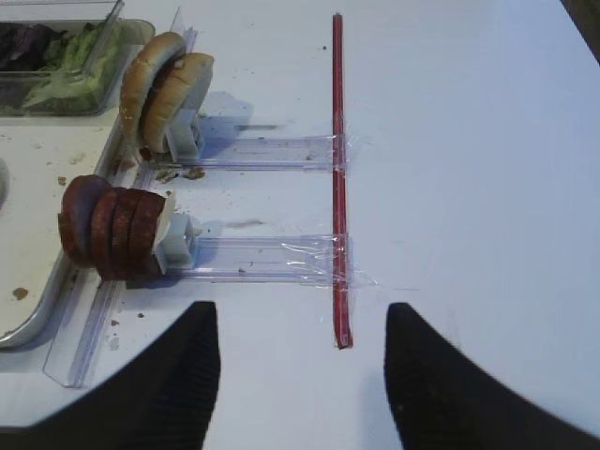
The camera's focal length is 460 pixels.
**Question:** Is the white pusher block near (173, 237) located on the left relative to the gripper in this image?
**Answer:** yes

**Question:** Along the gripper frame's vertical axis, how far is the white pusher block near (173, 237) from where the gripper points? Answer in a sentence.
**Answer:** It's 0.062 meters down.

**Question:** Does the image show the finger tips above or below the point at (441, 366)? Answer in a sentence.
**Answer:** In the image, the finger tips are above the point at (441, 366).

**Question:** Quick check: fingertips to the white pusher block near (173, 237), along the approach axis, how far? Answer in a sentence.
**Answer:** It's 0.176 meters.

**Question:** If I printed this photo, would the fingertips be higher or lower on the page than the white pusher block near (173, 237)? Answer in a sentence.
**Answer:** The fingertips are lower in the photo.

